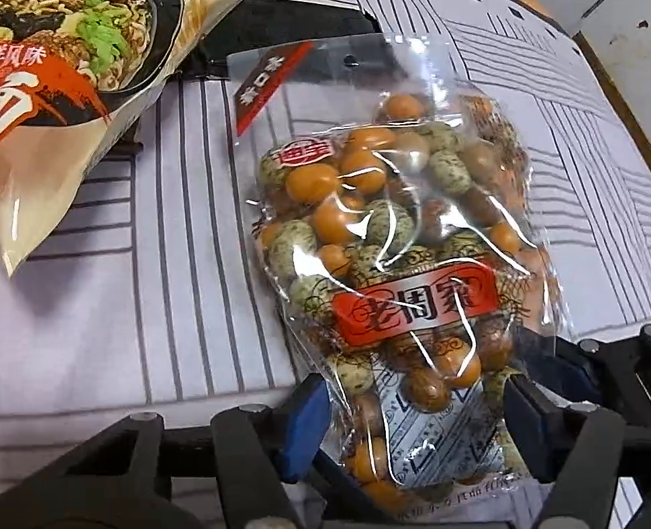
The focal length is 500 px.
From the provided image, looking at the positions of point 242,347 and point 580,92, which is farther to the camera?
point 580,92

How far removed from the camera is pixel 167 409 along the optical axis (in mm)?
153

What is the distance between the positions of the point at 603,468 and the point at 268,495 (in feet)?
0.176

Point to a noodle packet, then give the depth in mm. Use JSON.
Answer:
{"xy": [26, 76], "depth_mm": 120}

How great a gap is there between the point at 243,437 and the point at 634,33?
1729mm

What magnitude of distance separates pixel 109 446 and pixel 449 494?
0.356 ft

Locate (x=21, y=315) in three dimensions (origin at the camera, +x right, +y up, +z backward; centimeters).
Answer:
(-10.4, -1.6, -14.6)

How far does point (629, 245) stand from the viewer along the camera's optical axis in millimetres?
301

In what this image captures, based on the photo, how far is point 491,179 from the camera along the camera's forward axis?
16.9 cm

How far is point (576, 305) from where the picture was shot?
252mm

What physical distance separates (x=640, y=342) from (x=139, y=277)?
0.184 m

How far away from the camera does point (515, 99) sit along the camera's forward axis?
1.052ft

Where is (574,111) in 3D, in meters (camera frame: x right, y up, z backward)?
(0.195, 0.125, -0.353)

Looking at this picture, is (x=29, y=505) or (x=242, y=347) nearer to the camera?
(x=29, y=505)

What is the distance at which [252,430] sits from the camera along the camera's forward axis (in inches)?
3.69

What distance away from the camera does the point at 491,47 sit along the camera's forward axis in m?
0.349

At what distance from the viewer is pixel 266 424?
0.103m

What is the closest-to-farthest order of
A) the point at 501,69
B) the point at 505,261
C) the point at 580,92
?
the point at 505,261 < the point at 501,69 < the point at 580,92

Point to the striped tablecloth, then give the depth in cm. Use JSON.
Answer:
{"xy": [93, 324], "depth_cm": 15.6}
